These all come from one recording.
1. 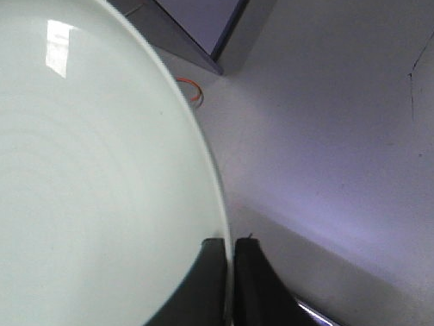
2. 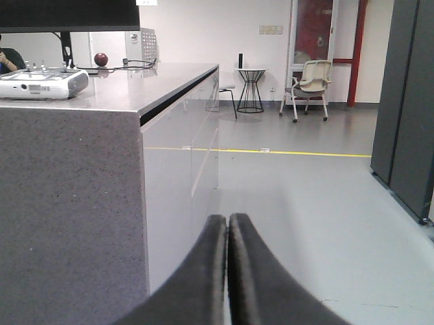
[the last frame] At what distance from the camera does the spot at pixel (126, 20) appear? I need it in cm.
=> 119.2
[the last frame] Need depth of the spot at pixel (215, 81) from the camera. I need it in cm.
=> 221.4
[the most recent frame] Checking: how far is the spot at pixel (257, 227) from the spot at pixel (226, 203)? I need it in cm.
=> 39.9
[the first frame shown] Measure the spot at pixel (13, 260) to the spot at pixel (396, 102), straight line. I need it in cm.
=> 105.0
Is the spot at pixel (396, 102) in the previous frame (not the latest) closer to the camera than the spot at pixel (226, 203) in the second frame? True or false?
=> True
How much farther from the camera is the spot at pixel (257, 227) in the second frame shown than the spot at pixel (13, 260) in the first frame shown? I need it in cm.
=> 197.7
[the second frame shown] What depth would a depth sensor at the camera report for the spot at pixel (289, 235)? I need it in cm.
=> 206.7
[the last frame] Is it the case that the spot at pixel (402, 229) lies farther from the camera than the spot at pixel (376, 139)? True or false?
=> False
